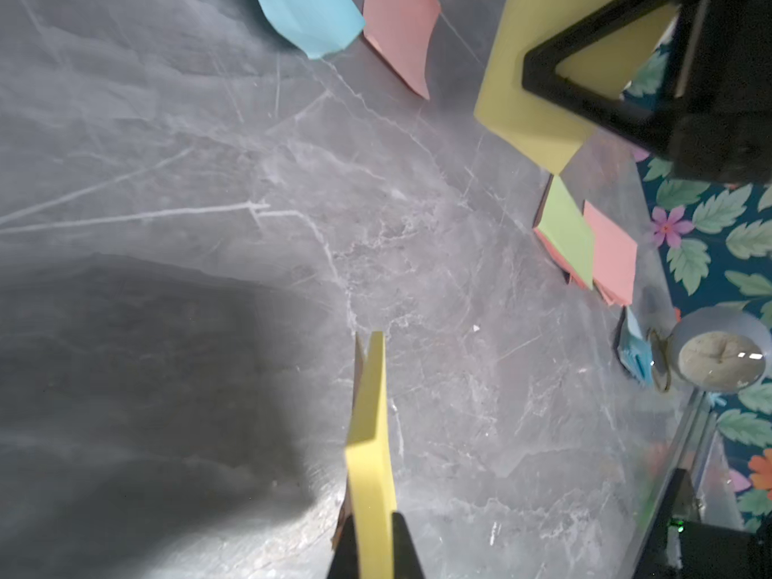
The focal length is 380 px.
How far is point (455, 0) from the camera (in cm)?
28.7
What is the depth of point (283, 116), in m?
0.174
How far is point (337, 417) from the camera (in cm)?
16.8
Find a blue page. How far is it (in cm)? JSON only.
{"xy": [311, 9], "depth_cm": 18.9}
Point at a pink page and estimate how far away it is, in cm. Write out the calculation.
Pixel: (614, 247)
Endpoints: (608, 218), (622, 305)
Size in the image = sqrt((622 - 608)**2 + (305 - 218)**2) = 88 px
Physical size ~ 8.9 cm
Depth = focal length * physical size / size in the image = 380 * 8.9 / 88 = 38.4 cm
